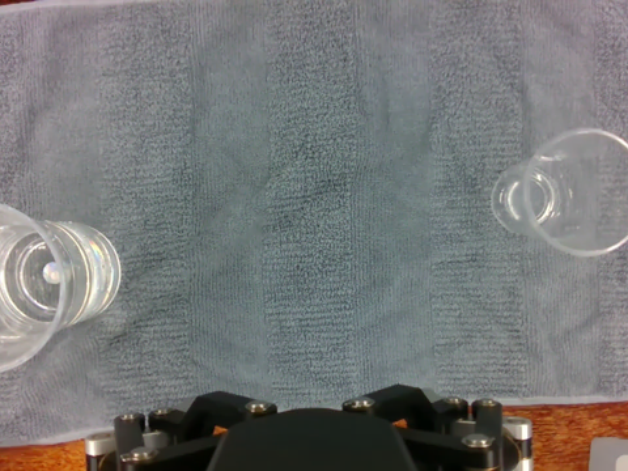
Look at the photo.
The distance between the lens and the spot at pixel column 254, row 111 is 442 mm.
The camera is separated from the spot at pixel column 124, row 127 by 440 mm.
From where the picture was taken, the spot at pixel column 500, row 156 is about 445 mm away.
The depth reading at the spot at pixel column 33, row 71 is 439 mm.
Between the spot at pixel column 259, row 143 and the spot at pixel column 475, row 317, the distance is 209 mm.
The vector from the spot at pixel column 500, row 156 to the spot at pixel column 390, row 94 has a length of 94 mm.
